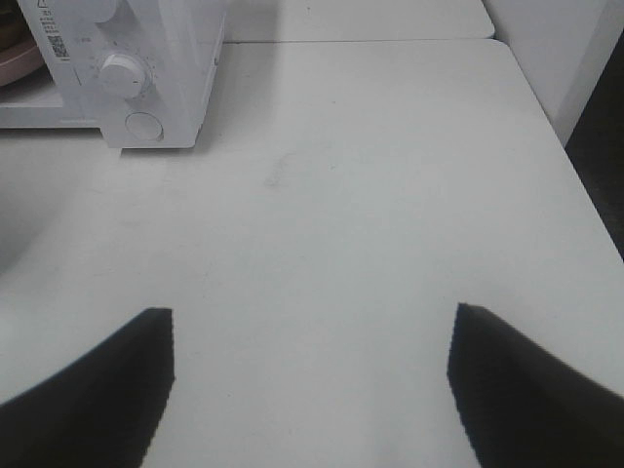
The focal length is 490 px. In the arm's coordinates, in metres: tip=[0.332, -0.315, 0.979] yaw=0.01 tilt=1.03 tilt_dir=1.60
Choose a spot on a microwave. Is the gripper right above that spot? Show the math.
Microwave: pixel (167, 50)
Going straight down, the gripper lands: below the image
Gap right in the image ~ -0.126 m
Gap up in the image ~ 0.336 m
Image right, in the arm's axes = (cos(yaw), sin(yaw)) = (cos(0.01), sin(0.01)) = (1.000, 0.010)
Image up, in the arm's axes = (-sin(yaw), cos(yaw)) = (-0.010, 1.000)
Move = gap right * image right + gap up * image up = -0.126 * (1.000, 0.010) + 0.336 * (-0.010, 1.000) = (-0.129, 0.335) m
Goal = tip + move = (0.332, -0.315) + (-0.129, 0.335) = (0.203, 0.020) m
Length of the move = sqrt((-0.129)**2 + 0.335**2) = 0.359 m
Lined up (within 0.02 m)? 0.359 >= 0.02, so no
